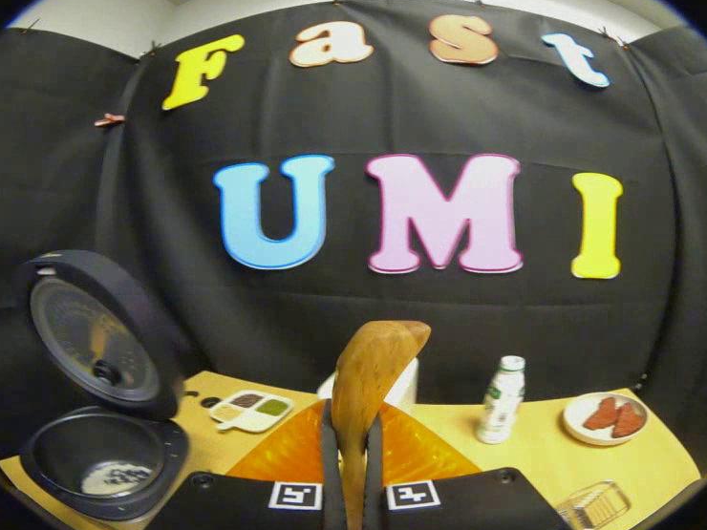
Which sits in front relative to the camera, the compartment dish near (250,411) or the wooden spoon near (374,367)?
The wooden spoon.
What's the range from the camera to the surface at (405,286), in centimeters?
About 69.0 centimeters.
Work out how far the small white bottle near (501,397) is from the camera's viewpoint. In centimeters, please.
About 41.6 centimeters.
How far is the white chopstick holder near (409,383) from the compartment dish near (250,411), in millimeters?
About 335 millimeters.
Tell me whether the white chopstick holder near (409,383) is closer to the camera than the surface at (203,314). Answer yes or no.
Yes.
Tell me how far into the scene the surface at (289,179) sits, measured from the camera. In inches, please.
About 28.5 inches.
